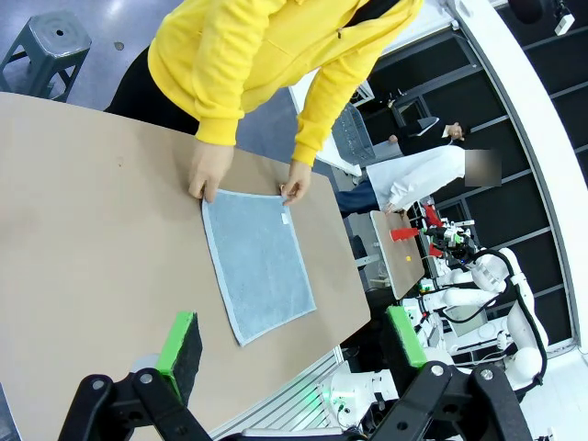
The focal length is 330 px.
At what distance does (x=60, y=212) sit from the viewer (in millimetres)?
403

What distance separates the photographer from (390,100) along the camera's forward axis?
170.17 inches

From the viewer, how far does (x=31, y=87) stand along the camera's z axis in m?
0.907

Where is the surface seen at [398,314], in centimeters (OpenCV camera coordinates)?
(4.5, 3.7, 13.3)

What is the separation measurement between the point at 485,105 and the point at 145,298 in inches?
180.70

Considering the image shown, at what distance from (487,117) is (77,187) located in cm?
457.7

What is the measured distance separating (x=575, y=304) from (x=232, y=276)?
14.705 feet

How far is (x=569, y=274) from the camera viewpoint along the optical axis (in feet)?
10.179

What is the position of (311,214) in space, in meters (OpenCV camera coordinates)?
(0.063, -0.038, 1.097)

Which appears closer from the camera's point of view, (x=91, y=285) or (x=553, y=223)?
(x=91, y=285)

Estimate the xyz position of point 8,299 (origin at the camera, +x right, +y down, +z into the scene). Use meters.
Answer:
(-0.358, 0.092, 0.300)

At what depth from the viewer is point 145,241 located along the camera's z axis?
0.526 meters

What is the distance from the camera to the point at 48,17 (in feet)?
2.757

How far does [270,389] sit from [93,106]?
5.150 ft

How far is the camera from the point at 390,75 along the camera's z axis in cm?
429.9

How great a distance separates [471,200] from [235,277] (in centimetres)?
404.2

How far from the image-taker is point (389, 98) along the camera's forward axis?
434.0 centimetres

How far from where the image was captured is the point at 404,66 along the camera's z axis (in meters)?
4.180

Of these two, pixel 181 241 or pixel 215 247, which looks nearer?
pixel 181 241

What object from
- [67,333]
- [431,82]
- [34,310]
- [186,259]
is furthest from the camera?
[431,82]

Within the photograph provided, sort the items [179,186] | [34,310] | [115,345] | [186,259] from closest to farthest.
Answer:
1. [34,310]
2. [115,345]
3. [186,259]
4. [179,186]

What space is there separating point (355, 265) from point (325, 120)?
0.610m

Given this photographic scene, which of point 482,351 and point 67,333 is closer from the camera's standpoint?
point 67,333
